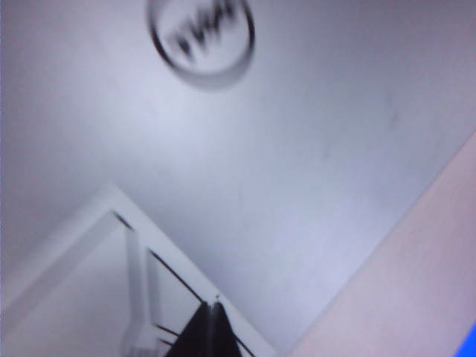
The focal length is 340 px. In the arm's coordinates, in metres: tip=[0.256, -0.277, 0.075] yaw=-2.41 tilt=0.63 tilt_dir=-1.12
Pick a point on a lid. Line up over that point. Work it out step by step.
Lid: at (298, 149)
Spot straight below the gripper: (201, 287)
Error right in the picture ≈ 0.035 m
Error up in the picture ≈ 0.054 m
Picture right, in the arm's axes = (cos(yaw), sin(yaw)) = (cos(-2.41), sin(-2.41)) = (-0.744, -0.668)
Picture up, in the arm's axes = (-sin(yaw), cos(yaw)) = (0.668, -0.744)
Move = error right * picture right + error up * picture up = 0.035 * (-0.744, -0.668) + 0.054 * (0.668, -0.744) = (0.010, -0.064) m
Goal = tip + move = (0.256, -0.277) + (0.010, -0.064) = (0.266, -0.341) m
Distance to move = sqrt(0.010^2 + (-0.064)^2) = 0.065 m
Lined up before moving (within 0.02 m)? 0.065 >= 0.02, so no
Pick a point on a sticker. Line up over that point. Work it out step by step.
Sticker: at (202, 37)
Spot straight below the gripper: (201, 287)
Error right in the picture ≈ -0.005 m
Error up in the picture ≈ 0.090 m
Picture right, in the arm's axes = (cos(yaw), sin(yaw)) = (cos(-2.41), sin(-2.41)) = (-0.744, -0.668)
Picture up, in the arm's axes = (-sin(yaw), cos(yaw)) = (0.668, -0.744)
Move = error right * picture right + error up * picture up = -0.005 * (-0.744, -0.668) + 0.090 * (0.668, -0.744) = (0.064, -0.064) m
Goal = tip + move = (0.256, -0.277) + (0.064, -0.064) = (0.320, -0.341) m
Distance to move = sqrt(0.064^2 + (-0.064)^2) = 0.091 m
Lined up before moving (within 0.02 m)? 0.091 >= 0.02, so no
